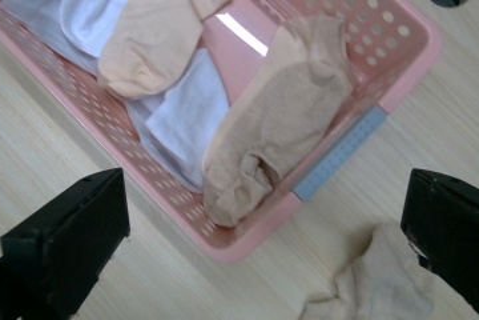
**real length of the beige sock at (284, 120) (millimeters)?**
196 millimeters

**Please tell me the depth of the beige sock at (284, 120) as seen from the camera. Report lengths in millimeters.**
245 millimeters

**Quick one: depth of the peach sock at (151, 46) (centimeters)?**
25.1 centimeters

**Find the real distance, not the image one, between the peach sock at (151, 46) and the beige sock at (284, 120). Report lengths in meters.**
0.132 meters

